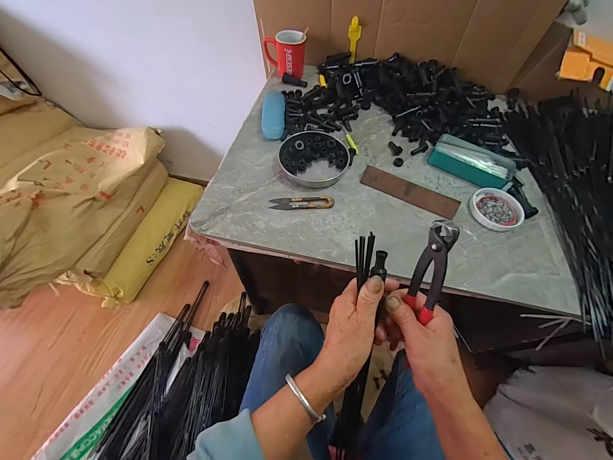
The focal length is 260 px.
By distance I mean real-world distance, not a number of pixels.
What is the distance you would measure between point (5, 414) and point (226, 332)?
33.86 inches

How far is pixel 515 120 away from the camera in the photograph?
26.09 inches

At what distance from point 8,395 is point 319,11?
1.68 m

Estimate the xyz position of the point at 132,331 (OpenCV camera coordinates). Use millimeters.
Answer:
(-728, 423, 1087)

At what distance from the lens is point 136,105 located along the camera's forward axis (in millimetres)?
1065

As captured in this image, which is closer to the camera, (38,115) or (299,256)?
(299,256)

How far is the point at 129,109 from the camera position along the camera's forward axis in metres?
1.09

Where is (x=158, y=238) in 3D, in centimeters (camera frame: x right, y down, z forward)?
(-70.4, 4.0, 123.5)

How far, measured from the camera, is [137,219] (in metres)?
1.11

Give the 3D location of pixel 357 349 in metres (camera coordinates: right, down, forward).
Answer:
(0.055, 0.126, 0.276)

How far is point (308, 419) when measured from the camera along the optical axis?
0.27 meters

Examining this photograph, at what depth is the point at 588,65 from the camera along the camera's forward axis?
1.942ft

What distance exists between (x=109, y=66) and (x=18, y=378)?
4.091 feet

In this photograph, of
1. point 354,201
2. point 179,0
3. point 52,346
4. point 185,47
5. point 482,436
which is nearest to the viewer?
point 482,436

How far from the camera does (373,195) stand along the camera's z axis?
0.51 metres

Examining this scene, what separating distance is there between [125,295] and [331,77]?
112.1cm

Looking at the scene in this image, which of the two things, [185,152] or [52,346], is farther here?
[185,152]

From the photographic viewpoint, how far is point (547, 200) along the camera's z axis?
51.8 cm

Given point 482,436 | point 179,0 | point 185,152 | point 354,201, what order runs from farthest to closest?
point 185,152 > point 179,0 > point 354,201 > point 482,436

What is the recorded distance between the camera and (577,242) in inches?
18.10

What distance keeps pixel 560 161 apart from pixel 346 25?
59.4cm

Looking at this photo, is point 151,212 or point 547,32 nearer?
point 547,32

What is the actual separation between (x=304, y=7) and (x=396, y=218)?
608 mm
